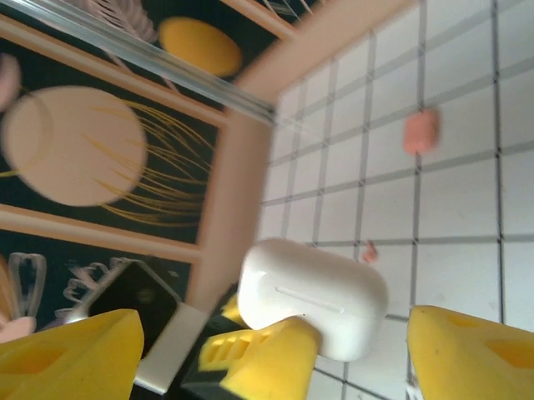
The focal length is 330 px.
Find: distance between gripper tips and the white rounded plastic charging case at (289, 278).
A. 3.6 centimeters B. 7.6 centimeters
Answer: A
